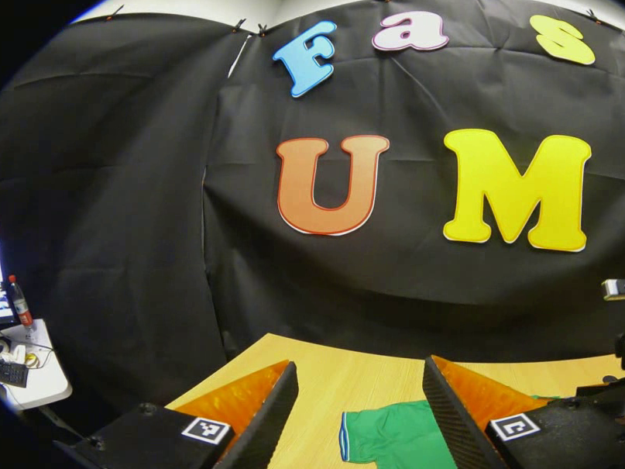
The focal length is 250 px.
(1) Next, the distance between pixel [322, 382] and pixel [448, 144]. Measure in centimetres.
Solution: 60.6 cm
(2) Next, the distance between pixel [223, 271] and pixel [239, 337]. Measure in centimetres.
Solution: 27.3 cm
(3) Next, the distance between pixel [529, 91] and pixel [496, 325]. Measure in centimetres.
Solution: 64.7 cm
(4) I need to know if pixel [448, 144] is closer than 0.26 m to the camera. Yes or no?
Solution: no
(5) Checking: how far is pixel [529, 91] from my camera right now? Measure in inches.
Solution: 11.7 in
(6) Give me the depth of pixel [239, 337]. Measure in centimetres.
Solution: 76.7 cm
